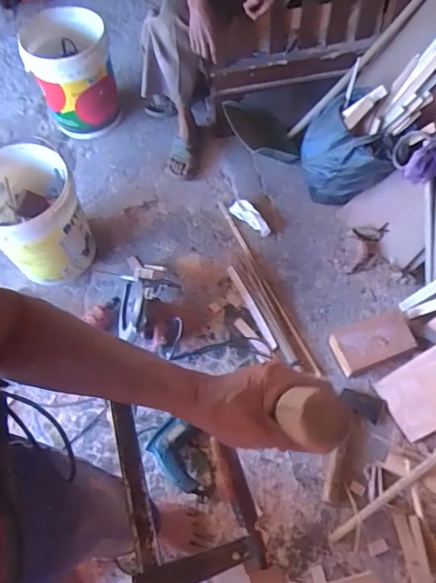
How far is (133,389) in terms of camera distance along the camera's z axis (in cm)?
45.0

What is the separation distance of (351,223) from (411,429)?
0.692 meters

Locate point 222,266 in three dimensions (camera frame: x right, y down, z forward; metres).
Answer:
(0.014, -0.085, 1.606)

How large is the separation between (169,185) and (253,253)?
438mm

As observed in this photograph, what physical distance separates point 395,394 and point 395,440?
0.405ft

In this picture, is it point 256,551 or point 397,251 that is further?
point 397,251

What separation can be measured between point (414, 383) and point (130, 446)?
0.949 meters

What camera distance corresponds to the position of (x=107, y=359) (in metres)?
0.446

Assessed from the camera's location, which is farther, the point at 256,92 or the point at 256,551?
the point at 256,92

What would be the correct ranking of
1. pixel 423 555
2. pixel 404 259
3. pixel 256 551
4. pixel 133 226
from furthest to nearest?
pixel 133 226 → pixel 404 259 → pixel 423 555 → pixel 256 551

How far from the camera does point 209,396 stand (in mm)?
418

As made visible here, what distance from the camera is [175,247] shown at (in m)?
1.632

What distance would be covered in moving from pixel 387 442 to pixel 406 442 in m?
0.056

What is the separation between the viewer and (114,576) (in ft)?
3.893

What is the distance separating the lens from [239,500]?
603mm

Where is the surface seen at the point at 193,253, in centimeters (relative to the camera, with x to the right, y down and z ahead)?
(-8.5, -13.2, 163.1)

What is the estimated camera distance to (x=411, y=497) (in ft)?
4.004

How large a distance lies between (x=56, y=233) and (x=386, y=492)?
1132mm

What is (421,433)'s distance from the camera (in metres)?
1.291

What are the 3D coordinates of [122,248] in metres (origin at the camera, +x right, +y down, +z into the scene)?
(-0.331, -0.148, 1.634)

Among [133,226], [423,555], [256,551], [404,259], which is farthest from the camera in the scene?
[133,226]

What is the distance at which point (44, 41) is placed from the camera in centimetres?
173.7
